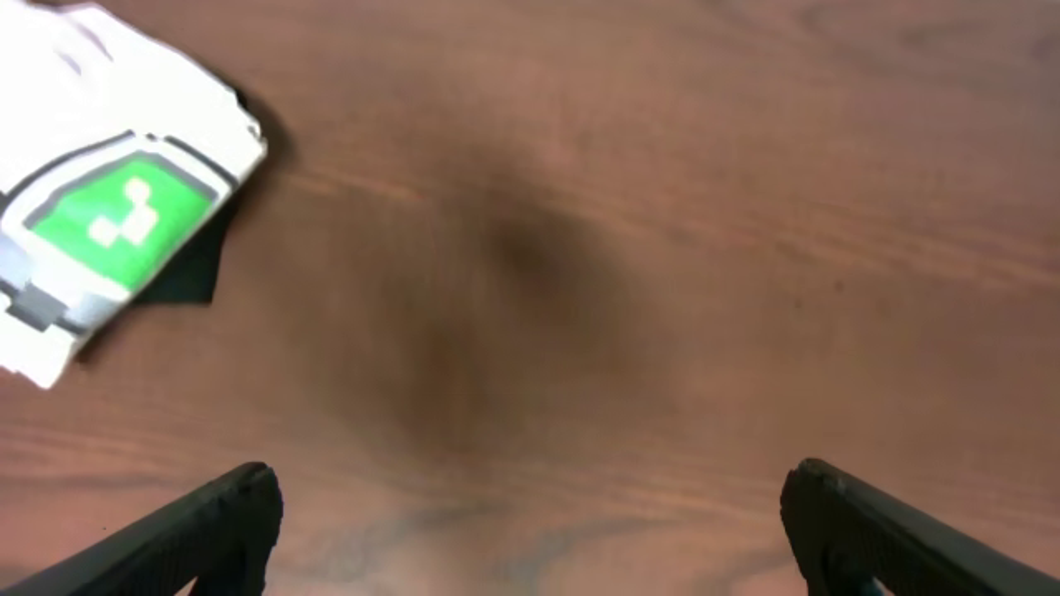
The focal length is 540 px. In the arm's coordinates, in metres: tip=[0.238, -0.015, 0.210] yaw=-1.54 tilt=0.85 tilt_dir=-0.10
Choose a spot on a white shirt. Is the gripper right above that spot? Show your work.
White shirt: pixel (116, 197)
Where the gripper would land: (469, 505)
Gap right in the picture ≈ -0.183 m
Gap up in the picture ≈ 0.136 m
Picture right, in the arm's axes = (cos(yaw), sin(yaw)) = (cos(-1.54), sin(-1.54)) = (0.031, -1.000)
Picture up, in the arm's axes = (-sin(yaw), cos(yaw)) = (1.000, 0.031)
Move = gap right * picture right + gap up * picture up = -0.183 * (0.031, -1.000) + 0.136 * (1.000, 0.031) = (0.130, 0.187) m
Target = tip + move = (0.238, -0.015) + (0.130, 0.187) = (0.368, 0.172) m
Distance to move = sqrt(0.130^2 + 0.187^2) = 0.228 m
Lined up (within 0.02 m)? 0.228 >= 0.02, so no
